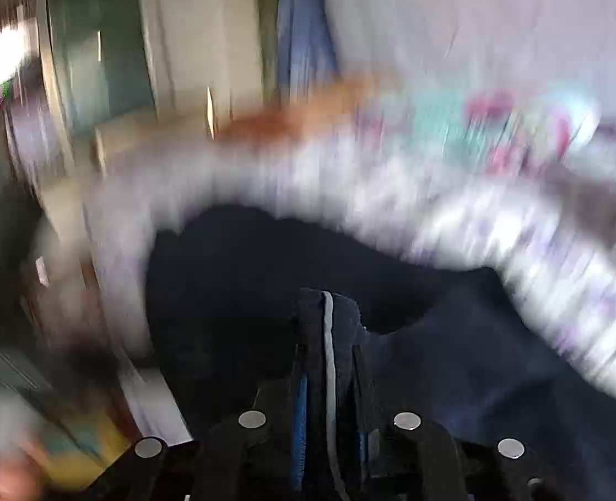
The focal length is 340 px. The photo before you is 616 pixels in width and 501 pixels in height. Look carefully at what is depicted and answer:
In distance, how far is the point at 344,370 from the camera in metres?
0.11

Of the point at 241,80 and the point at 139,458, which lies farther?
the point at 241,80

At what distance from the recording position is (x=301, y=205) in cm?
45.1

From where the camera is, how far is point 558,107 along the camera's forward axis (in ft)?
1.53

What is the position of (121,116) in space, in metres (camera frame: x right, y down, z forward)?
(-0.933, -0.673, 1.406)

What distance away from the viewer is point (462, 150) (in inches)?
20.83

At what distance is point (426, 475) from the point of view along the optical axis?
57 millimetres

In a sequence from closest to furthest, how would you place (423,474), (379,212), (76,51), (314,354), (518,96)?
(423,474) → (314,354) → (379,212) → (518,96) → (76,51)

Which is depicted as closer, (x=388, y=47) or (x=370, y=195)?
(x=370, y=195)

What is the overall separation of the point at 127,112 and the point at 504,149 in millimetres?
1631

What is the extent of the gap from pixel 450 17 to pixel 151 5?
4.340 ft

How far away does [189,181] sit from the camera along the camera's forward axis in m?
0.61

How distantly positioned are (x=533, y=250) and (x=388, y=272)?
0.20 m

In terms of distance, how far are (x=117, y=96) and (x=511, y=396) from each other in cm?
181.0

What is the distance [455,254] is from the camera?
30.6 cm

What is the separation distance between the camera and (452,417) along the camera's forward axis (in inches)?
5.24

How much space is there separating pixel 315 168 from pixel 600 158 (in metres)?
0.60

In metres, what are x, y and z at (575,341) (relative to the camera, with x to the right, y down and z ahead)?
(0.211, 0.070, 0.198)

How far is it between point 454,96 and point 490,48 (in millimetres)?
384

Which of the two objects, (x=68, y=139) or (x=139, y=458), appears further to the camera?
(x=68, y=139)

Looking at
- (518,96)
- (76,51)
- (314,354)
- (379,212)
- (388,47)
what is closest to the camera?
(314,354)

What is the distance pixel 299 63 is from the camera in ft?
4.53

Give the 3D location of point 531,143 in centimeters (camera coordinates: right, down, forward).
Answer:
(34.2, -17.2, 42.1)
